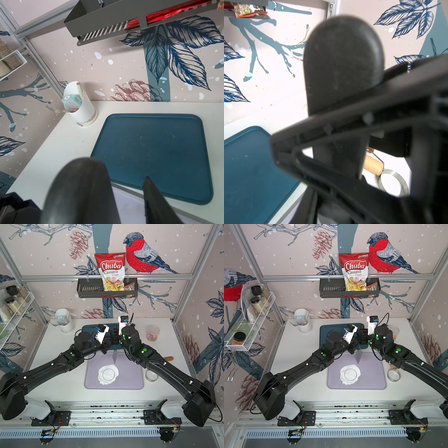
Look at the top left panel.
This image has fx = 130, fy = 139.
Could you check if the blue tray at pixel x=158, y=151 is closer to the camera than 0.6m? yes
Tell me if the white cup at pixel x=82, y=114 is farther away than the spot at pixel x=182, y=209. yes
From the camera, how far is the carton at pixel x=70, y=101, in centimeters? Roughly 56.3cm.
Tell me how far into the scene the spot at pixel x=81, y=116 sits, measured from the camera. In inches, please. It's 22.9in away.
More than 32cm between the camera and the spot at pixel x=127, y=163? yes
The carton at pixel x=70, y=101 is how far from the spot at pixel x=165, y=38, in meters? 0.433m or so.
